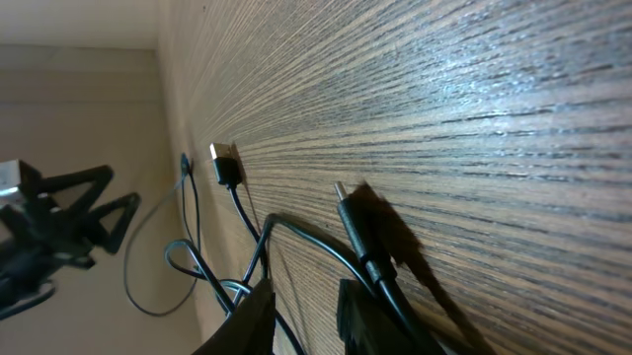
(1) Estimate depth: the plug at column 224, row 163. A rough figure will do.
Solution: From where the picture was taken, the plug at column 224, row 163 is about 192 mm away.
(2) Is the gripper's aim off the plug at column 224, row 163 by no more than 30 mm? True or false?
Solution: False
